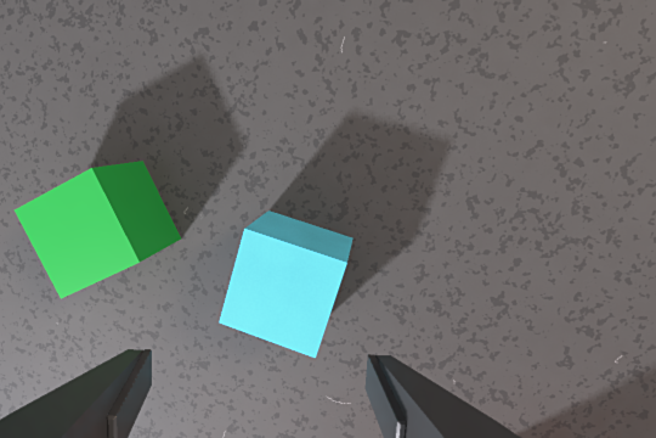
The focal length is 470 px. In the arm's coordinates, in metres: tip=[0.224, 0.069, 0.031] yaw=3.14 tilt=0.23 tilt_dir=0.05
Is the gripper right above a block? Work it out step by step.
Block: pixel (286, 281)
Spot straight below the gripper: (304, 279)
Error right in the image ≈ -0.006 m
Error up in the image ≈ -0.002 m
Image right, in the arm's axes = (cos(yaw), sin(yaw)) = (cos(3.14), sin(3.14)) = (-1.000, 0.002)
Image up, in the arm's axes = (-sin(yaw), cos(yaw)) = (-0.002, -1.000)
Move = error right × image right + error up × image up = -0.006 × (-1.000, 0.002) + (-0.002) × (-0.002, -1.000) = (0.006, 0.002) m
New position = tip + move = (0.224, 0.069) + (0.006, 0.002) = (0.230, 0.071) m
Length of the move = √(0.006² + 0.002²) = 0.006 m
Lined up (within 0.02 m)? 0.006 < 0.02, so yes
